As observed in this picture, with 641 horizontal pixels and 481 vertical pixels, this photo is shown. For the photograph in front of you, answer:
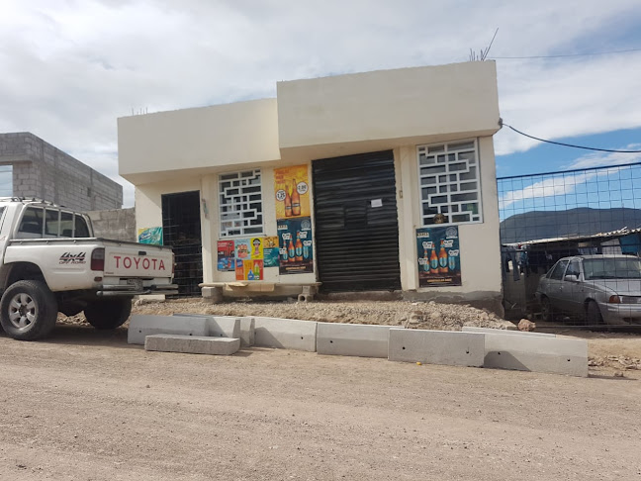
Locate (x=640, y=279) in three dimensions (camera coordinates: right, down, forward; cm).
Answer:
(636, 78, 909)

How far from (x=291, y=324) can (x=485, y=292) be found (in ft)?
15.0

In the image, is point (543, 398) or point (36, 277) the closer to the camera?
point (543, 398)

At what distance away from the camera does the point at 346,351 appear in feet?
22.5

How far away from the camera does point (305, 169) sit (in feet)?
36.0

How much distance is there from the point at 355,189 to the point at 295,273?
2448mm

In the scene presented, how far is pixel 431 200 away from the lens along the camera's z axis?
10.1 metres

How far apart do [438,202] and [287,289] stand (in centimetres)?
402

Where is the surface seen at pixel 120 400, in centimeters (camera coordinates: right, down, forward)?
(-195, 156, 445)

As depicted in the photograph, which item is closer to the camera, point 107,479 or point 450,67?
point 107,479

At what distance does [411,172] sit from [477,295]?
3012 mm

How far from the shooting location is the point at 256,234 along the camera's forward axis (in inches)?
446

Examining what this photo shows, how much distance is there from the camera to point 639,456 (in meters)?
3.53

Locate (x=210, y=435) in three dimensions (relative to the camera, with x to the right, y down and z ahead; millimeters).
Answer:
(-879, 1556, 3643)

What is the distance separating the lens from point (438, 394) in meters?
4.96

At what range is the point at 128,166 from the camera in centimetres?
1146

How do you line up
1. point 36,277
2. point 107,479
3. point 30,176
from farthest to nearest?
point 30,176 > point 36,277 > point 107,479

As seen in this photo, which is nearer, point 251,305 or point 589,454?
point 589,454

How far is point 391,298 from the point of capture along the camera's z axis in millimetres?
10281

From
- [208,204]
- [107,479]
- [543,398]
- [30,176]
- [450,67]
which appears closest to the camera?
[107,479]

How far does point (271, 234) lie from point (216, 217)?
1587 mm

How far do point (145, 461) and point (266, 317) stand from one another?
5.03 m

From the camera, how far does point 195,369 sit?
5.74 m
